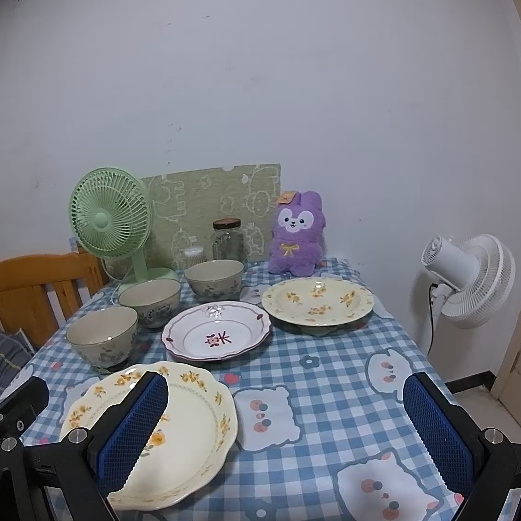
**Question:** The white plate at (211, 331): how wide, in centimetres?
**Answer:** The white plate at (211, 331): about 17.2 centimetres.

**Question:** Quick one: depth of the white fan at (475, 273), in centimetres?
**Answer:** Roughly 64.9 centimetres from the viewpoint.

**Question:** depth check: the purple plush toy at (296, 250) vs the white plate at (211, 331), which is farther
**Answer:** That's the purple plush toy.

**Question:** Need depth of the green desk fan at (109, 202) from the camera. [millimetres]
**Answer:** Maybe 484 millimetres.

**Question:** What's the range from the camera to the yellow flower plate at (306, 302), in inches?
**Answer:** Somewhere near 22.0 inches.

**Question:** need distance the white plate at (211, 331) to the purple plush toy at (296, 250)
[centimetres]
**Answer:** Close to 30.5 centimetres.

